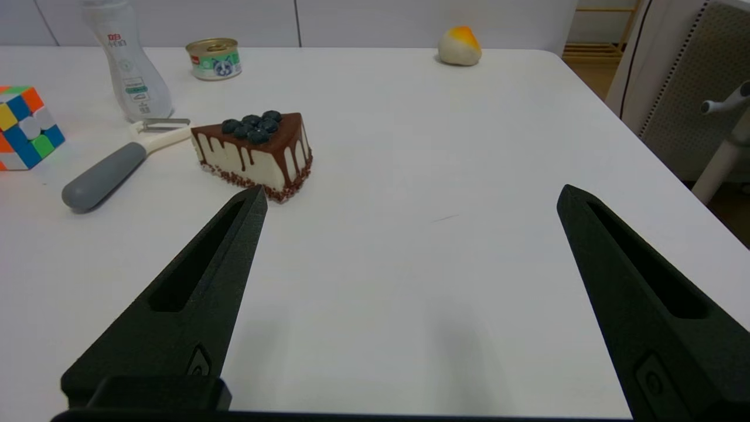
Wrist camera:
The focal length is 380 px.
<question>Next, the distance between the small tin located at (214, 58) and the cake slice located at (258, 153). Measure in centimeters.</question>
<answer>~30.9 centimeters</answer>
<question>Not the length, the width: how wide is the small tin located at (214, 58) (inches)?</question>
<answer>~2.6 inches</answer>
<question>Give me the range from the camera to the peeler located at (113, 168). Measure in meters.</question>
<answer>~0.334 meters</answer>
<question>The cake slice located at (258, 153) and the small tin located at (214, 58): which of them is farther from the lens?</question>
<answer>the small tin</answer>
